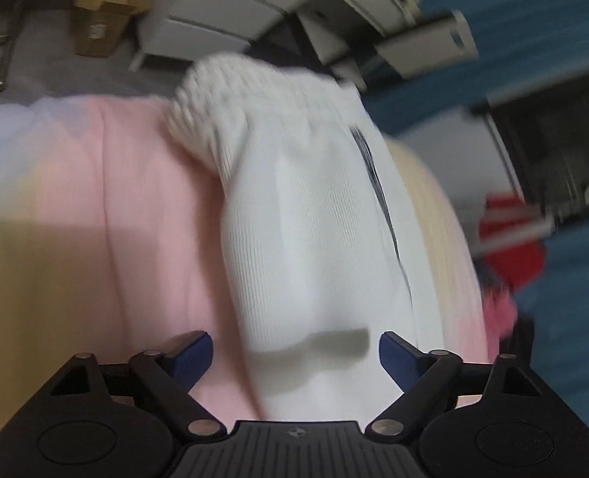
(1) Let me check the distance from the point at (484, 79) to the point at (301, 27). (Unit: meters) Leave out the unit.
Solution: 1.04
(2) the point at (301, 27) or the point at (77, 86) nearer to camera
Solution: point at (77, 86)
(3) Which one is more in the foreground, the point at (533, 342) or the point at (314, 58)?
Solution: point at (314, 58)
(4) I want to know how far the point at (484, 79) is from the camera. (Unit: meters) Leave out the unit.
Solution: 1.34
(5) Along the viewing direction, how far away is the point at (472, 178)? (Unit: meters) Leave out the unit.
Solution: 1.56
